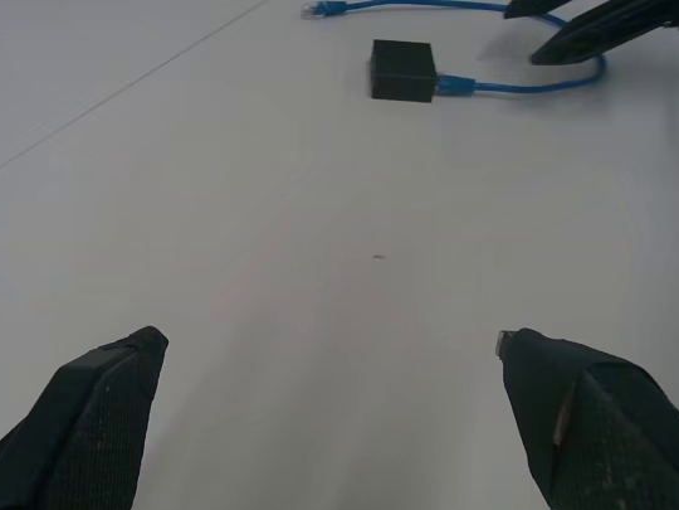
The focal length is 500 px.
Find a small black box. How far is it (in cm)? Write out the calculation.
Pixel: (404, 68)
Opposite edges: (369, 68), (436, 73)
Apparent span = √((436 - 369)² + (73 - 68)²) = 67 px
Actual span ≈ 4.4 cm
Distance = focal length · actual span / apparent span = 500 · 4.4 / 67 = 32.8 cm
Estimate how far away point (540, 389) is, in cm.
8.4
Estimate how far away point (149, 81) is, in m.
0.350
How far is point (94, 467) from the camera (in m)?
0.069
